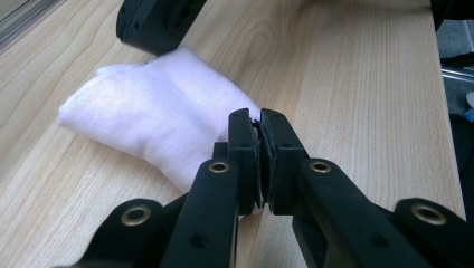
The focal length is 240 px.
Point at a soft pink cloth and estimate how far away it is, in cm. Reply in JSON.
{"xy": [152, 108], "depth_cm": 10.0}
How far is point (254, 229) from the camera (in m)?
0.105
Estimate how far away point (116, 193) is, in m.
0.114
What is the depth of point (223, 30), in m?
0.175
